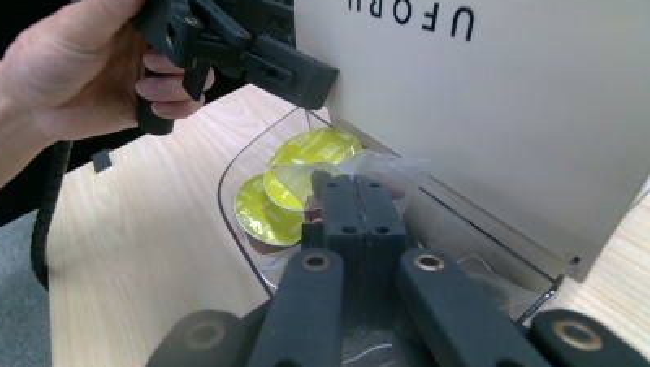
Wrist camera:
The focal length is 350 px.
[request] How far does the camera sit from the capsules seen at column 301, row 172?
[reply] Roughly 5.3 inches
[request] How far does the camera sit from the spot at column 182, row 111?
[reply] Roughly 8.9 inches
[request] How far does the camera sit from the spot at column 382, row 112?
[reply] Roughly 6.1 inches
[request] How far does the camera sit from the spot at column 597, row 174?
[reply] Roughly 3.5 inches
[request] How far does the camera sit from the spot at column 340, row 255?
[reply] Roughly 3.2 inches
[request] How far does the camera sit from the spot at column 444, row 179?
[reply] Roughly 5.4 inches
